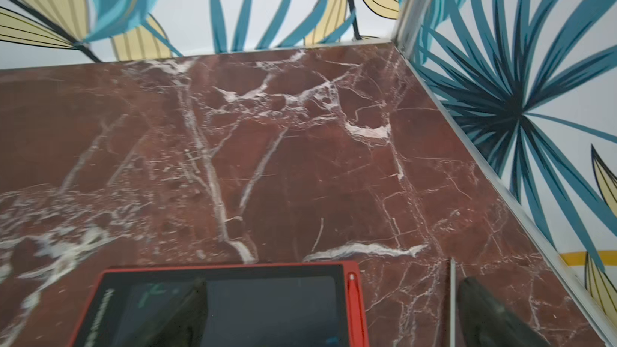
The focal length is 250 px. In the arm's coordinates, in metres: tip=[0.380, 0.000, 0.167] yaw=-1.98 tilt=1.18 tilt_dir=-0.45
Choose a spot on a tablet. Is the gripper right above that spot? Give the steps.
Tablet: at (283, 319)
Spot straight below the gripper: (312, 339)
Error right in the picture ≈ -0.024 m
Error up in the picture ≈ 0.011 m
Picture right, in the arm's axes = (cos(yaw), sin(yaw)) = (cos(-1.98), sin(-1.98)) = (-0.398, -0.917)
Picture up, in the arm's axes = (-sin(yaw), cos(yaw)) = (0.917, -0.398)
Move = error right * picture right + error up * picture up = -0.024 * (-0.398, -0.917) + 0.011 * (0.917, -0.398) = (0.020, 0.018) m
New position = tip + move = (0.380, 0.000) + (0.020, 0.018) = (0.400, 0.018) m
Length of the move = sqrt(0.020^2 + 0.018^2) = 0.027 m
Lined up (within 0.02 m)? 0.027 >= 0.02, so no
